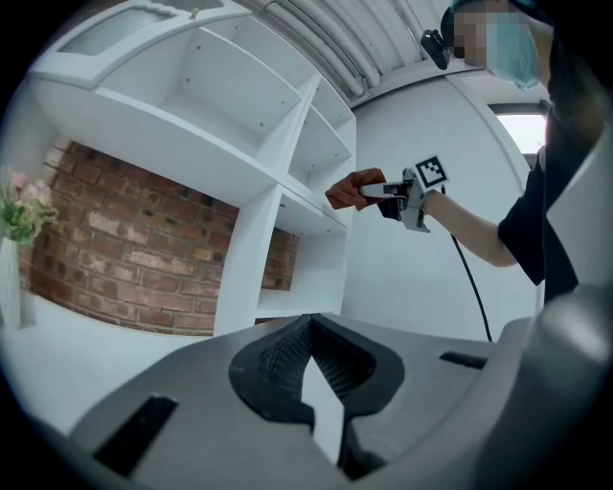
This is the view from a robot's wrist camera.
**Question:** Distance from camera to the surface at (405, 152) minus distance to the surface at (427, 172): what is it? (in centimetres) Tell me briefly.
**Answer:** The surface at (405, 152) is farther by 49.0cm.

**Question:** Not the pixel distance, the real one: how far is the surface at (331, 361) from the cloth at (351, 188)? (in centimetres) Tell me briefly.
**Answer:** ~33.1cm

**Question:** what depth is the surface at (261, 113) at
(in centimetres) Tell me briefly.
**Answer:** About 39.0cm.

